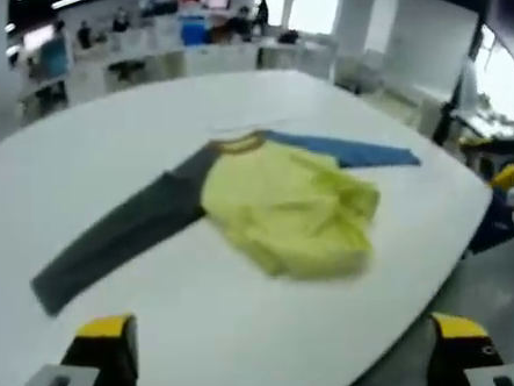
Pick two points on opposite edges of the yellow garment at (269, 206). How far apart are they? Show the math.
True size ~ 28.4 cm
Edges: (205, 188), (365, 234)
Size in pixels = sqrt((365 - 205)**2 + (234 - 188)**2) = 166 px
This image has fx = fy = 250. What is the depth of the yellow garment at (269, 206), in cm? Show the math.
Depth = focal length * true size / size in pixels = 250 * 28.4 / 166 = 42.8 cm
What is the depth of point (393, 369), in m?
0.242
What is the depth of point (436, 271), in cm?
36.0
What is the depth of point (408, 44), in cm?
349.9
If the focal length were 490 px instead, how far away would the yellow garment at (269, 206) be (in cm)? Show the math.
Depth = focal length * true size / size in pixels = 490 * 28.4 / 166 = 83.8 cm
